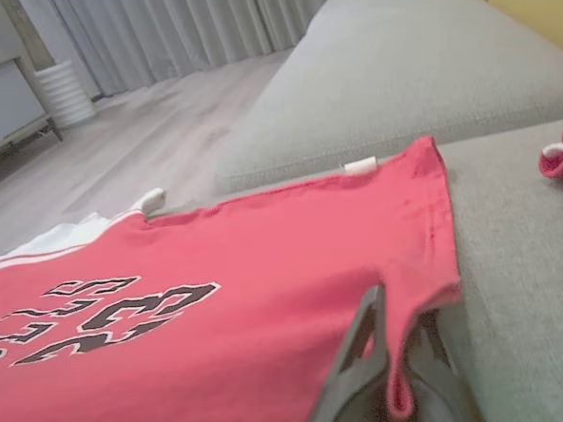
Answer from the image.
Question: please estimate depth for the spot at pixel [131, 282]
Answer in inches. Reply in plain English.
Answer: The spot at pixel [131, 282] sits 12.9 in from the camera.

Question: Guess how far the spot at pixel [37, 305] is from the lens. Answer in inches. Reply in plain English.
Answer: The depth at the spot at pixel [37, 305] is 13.5 in.

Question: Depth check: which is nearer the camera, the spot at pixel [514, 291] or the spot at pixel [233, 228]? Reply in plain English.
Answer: Between the spot at pixel [514, 291] and the spot at pixel [233, 228], the one that comes first in depth is the spot at pixel [514, 291].

